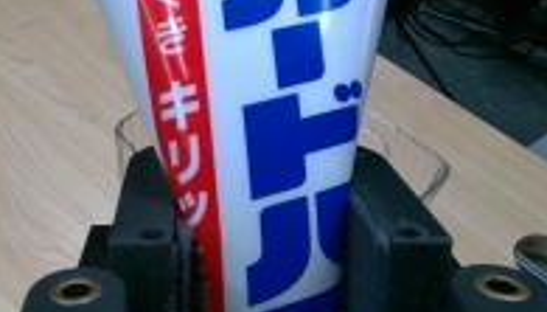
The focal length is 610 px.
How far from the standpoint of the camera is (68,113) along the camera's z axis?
1.332ft

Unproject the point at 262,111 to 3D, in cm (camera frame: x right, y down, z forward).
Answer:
(-0.2, -0.6, 7.9)

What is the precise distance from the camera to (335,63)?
0.080 meters

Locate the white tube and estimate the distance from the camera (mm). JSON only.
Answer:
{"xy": [253, 91], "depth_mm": 78}

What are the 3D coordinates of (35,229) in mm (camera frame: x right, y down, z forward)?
(-135, 41, 333)

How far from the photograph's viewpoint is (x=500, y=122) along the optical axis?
1.615 m

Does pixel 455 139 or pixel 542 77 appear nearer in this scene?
pixel 455 139

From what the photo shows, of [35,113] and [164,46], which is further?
[35,113]

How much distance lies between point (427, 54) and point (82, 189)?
156.5 centimetres

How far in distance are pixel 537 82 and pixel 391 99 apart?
1450mm

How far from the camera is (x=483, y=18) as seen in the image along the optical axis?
1.969 m

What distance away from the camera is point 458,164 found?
438 mm

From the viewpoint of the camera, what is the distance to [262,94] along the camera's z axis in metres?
0.079

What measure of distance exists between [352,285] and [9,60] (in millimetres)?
417

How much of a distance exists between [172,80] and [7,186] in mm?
312

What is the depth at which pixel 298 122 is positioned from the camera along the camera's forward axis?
0.081m

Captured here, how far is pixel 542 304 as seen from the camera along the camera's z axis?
68 millimetres
